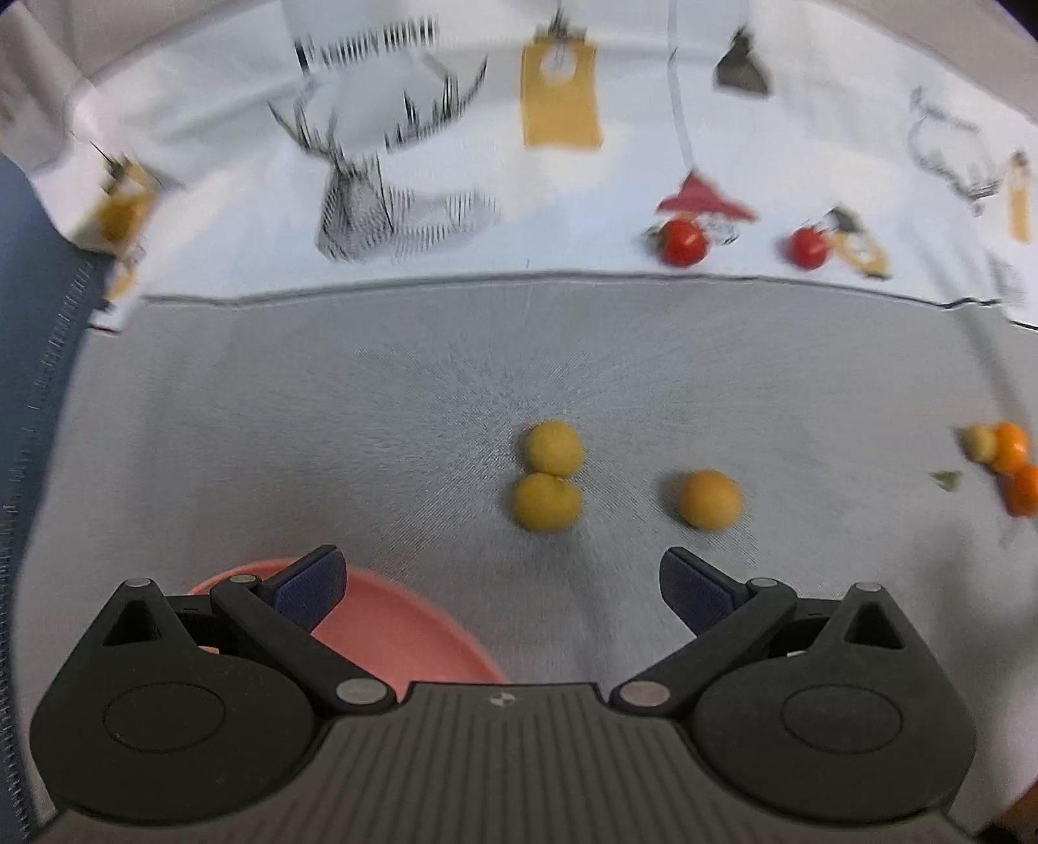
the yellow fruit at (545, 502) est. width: 3.1 cm
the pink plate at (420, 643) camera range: 18.0 cm
